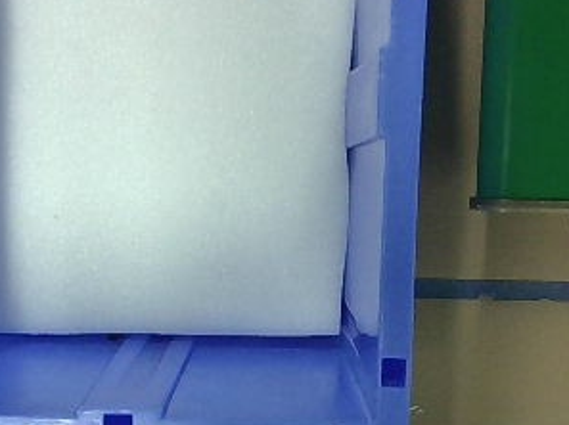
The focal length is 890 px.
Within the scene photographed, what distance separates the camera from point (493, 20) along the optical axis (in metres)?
0.352

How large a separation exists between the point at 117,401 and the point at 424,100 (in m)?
0.197

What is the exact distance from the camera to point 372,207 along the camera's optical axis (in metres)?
0.307

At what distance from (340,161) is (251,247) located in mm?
52

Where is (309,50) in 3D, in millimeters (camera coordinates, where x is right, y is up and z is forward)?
(10, 67, 378)

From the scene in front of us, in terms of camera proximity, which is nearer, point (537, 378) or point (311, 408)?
point (311, 408)

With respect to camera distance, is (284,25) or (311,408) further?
(284,25)

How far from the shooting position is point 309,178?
1.242 feet

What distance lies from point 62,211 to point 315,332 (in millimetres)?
120

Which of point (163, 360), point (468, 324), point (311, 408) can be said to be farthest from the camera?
point (468, 324)

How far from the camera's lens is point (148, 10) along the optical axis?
0.377 meters

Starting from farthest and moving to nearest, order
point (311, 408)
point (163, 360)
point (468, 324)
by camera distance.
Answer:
point (468, 324) > point (163, 360) > point (311, 408)

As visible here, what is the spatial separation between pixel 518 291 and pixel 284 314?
0.111 m

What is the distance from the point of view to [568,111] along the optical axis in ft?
1.135

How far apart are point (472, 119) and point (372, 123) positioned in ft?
0.409

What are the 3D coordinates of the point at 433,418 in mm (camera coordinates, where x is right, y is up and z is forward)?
(70, -96, 412)

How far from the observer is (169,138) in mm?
378

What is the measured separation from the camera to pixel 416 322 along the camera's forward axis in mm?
409

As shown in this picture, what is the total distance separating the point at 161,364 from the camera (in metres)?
0.345

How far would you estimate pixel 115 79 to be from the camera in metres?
0.377

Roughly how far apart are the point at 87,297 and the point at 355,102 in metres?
0.140

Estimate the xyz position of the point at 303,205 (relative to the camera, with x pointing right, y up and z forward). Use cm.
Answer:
(0.8, 0.3, 37.9)

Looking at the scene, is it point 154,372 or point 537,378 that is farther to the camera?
point 537,378
